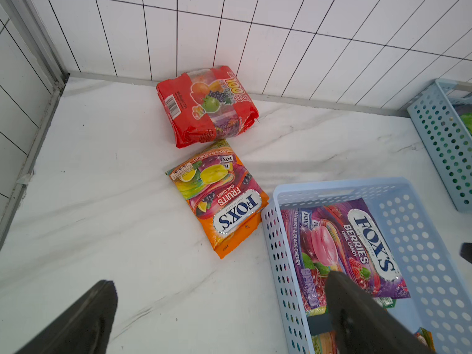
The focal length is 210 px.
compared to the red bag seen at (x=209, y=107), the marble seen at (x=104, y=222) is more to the left in this shot.
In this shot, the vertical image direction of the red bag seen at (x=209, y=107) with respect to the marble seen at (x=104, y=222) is up.
